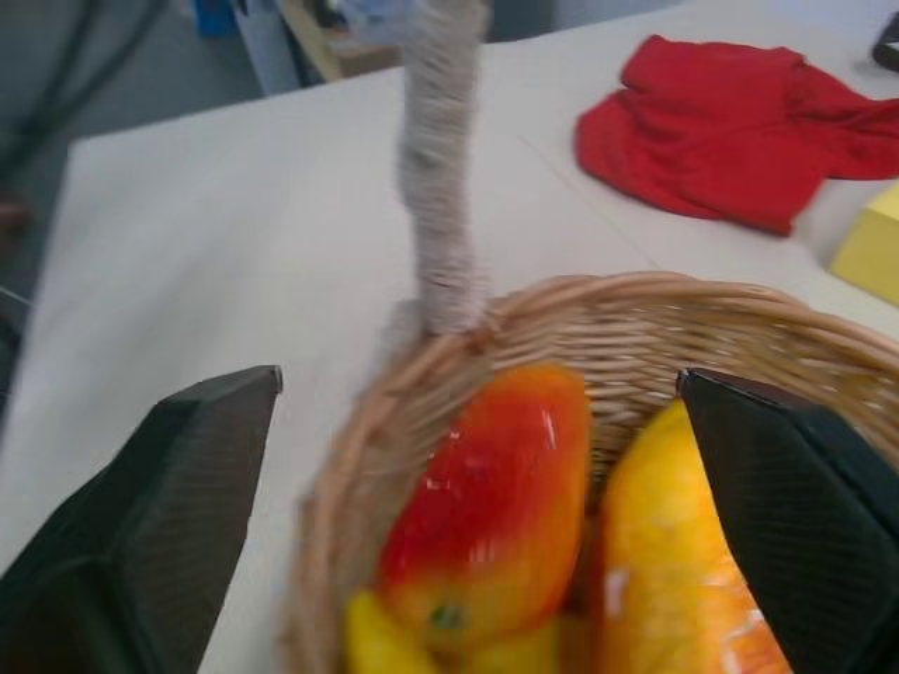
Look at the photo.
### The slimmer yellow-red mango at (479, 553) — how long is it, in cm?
~9.7 centimetres

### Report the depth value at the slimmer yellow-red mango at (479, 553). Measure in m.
~0.150 metres

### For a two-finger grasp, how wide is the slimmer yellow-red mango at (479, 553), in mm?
~50 millimetres

